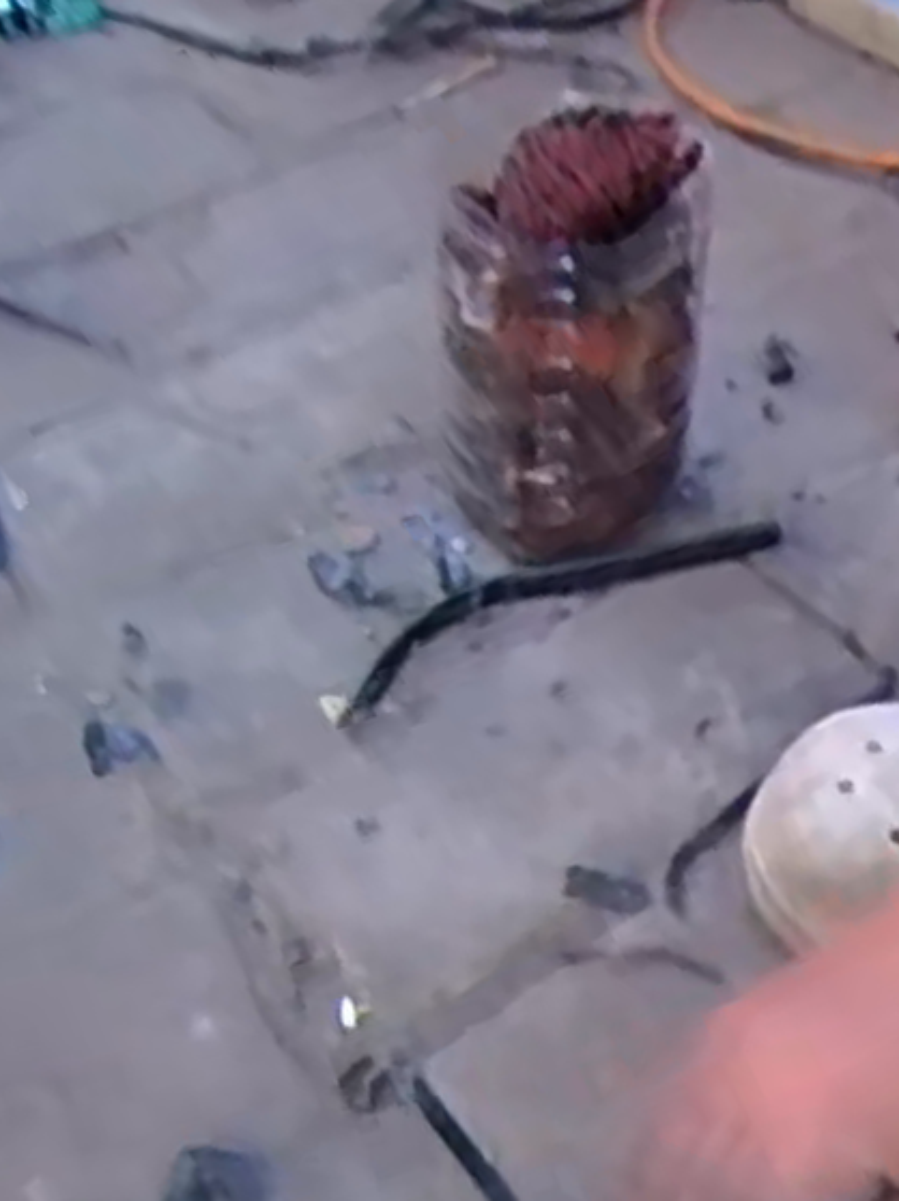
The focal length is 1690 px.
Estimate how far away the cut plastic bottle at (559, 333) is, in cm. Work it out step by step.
Opposite edges: (573, 105), (573, 558)
Physical size ≈ 17.0 cm
Apparent size = 558 − 105 = 453 px
Distance = focal length × physical size / apparent size = 1690 × 17.0 / 453 = 63.4 cm
